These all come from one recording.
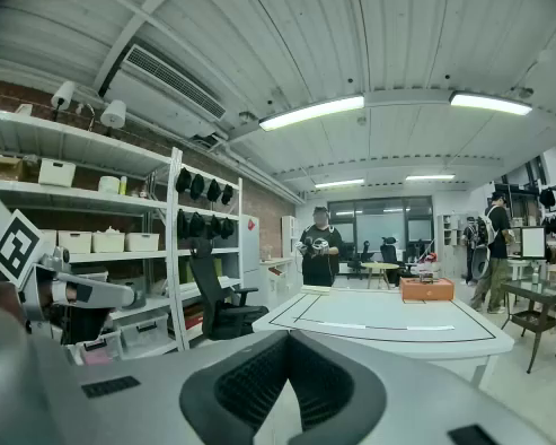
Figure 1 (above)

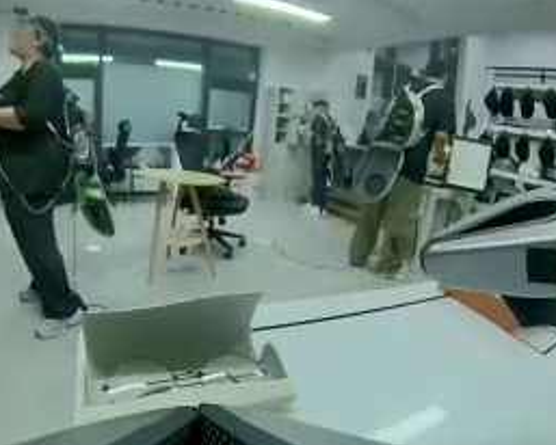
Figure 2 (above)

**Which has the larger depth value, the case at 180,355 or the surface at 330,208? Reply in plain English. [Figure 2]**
Probably the surface at 330,208.

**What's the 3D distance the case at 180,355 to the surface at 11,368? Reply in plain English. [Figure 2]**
Roughly 4.5 feet in a straight line.

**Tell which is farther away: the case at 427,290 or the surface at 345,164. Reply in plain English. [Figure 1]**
the surface at 345,164

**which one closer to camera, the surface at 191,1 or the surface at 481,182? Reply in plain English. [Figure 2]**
The surface at 481,182, it seems.

